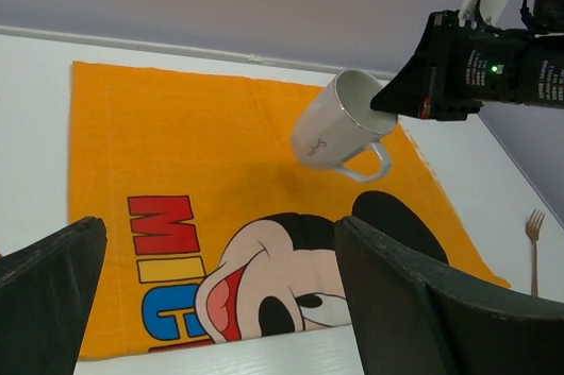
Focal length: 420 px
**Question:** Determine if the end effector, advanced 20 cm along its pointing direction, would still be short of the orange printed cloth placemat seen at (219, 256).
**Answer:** No.

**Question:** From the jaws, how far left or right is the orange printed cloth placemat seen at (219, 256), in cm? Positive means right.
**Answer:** -1.2

